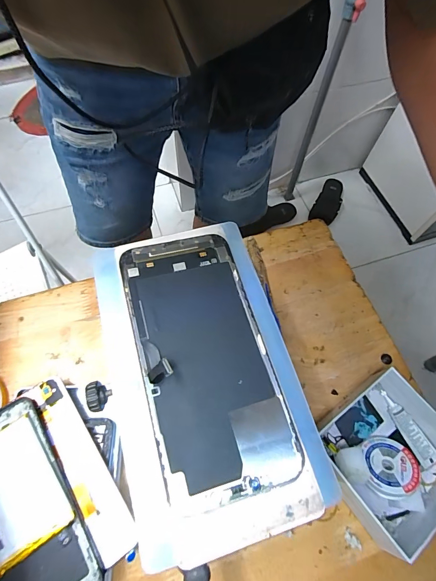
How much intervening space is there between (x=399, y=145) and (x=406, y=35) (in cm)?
107.6

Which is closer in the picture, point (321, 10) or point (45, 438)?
point (45, 438)

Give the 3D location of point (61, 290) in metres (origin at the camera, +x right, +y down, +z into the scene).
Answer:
(-0.175, 0.000, 0.363)

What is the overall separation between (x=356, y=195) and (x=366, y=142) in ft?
0.66

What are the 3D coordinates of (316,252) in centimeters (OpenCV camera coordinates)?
(12.0, -4.6, 39.5)

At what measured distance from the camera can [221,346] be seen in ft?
0.66

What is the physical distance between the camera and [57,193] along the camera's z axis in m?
1.30

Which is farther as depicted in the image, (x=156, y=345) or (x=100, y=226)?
(x=100, y=226)

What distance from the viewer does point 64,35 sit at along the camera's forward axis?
266 millimetres

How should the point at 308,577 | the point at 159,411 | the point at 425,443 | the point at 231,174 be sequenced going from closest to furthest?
1. the point at 159,411
2. the point at 308,577
3. the point at 425,443
4. the point at 231,174

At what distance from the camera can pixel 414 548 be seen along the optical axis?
9.14 inches

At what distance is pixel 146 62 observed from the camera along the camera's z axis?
0.31m

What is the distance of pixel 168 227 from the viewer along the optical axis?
1.28 m

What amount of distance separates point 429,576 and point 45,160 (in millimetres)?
1572

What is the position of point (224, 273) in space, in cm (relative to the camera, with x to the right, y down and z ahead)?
(0.5, -1.1, 22.3)

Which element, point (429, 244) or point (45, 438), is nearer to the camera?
point (45, 438)

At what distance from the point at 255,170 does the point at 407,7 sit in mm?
353

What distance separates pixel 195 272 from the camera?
0.726 ft

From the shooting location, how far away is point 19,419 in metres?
0.28

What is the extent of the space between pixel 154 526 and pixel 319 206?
1.30 meters

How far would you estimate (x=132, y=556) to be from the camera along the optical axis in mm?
245

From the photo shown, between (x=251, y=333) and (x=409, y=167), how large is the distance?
1.28 m

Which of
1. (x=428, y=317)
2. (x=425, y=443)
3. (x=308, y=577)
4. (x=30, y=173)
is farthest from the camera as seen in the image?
(x=30, y=173)
